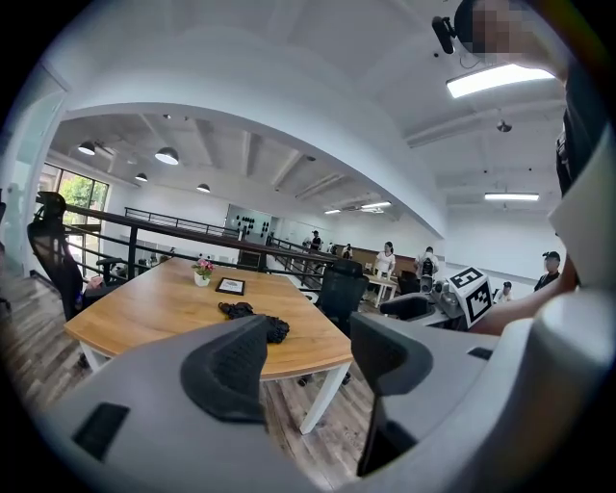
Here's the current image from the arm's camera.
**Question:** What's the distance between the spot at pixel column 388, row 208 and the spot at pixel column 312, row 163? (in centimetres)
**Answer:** 300.7 cm

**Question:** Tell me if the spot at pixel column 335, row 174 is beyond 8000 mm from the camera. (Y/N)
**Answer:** N

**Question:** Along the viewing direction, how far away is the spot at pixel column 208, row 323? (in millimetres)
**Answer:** 420 mm

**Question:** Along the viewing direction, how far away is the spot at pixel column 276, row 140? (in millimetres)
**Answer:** 1384 mm

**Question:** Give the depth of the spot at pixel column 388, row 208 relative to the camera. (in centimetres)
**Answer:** 465.5 cm

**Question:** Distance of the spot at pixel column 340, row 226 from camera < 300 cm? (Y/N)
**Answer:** N

